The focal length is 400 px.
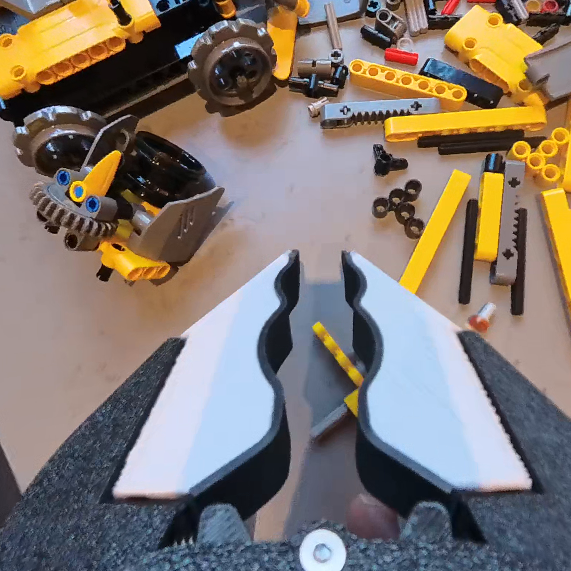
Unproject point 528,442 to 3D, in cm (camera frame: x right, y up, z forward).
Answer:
(4.3, -2.8, 6.6)

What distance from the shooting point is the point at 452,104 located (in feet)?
0.587

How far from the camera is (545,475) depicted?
6.0cm

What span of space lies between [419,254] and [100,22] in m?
0.163

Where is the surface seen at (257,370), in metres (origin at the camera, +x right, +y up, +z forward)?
(-0.005, -0.018, 0.086)

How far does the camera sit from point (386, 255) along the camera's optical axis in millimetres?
176

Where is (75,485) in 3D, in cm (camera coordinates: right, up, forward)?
(-3.2, -3.2, 6.6)

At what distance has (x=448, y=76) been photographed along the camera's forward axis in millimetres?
180

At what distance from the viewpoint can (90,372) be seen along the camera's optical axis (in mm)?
189

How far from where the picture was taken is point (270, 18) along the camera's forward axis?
0.202 metres

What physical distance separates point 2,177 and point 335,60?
175mm

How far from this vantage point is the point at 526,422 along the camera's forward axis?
69 millimetres

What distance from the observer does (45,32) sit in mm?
180

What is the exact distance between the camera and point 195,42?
0.170m

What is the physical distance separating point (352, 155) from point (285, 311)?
11.4 cm
